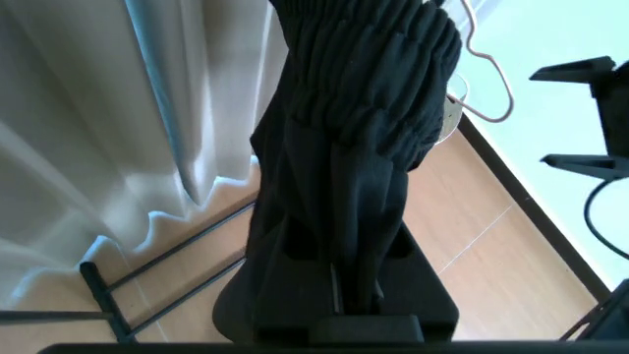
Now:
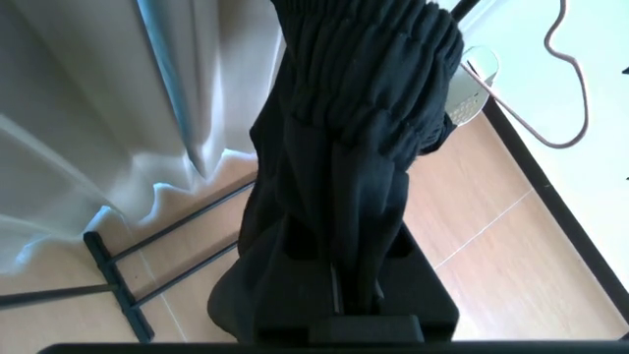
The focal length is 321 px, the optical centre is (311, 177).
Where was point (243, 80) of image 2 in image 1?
[231, 108]
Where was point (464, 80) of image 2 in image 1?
hidden
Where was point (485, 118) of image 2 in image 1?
[461, 136]
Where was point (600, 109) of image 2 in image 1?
[564, 124]
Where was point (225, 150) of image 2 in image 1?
[217, 178]
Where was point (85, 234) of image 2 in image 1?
[82, 265]
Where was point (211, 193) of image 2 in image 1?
[205, 219]
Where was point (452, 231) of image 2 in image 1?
[441, 246]
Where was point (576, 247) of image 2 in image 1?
[562, 256]
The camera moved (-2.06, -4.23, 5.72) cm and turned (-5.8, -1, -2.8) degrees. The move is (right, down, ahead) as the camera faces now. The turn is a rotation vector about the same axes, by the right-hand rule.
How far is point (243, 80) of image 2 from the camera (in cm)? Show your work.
Same point in image 1: (231, 108)
Lens distortion: small
With the camera's turn undone = (231, 108) rotated by (5.8, 1, 2.8) degrees = (239, 70)
Disparity in y = 70 - 80 = -10 px
Pixels from centre = 70 - 177 = -107 px
Depth = (focal length × move down - pixels from centre × move ahead) / disparity = (321 × (-4.23) - (-107) × 5.72) / (-10) = (-1357.83 - (-612.04)) / (-10) = -745.79 / (-10) = 74.6 cm
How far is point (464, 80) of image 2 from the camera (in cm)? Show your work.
Same point in image 1: hidden, so can't triangulate
Estimated depth ≈ 131.2 cm
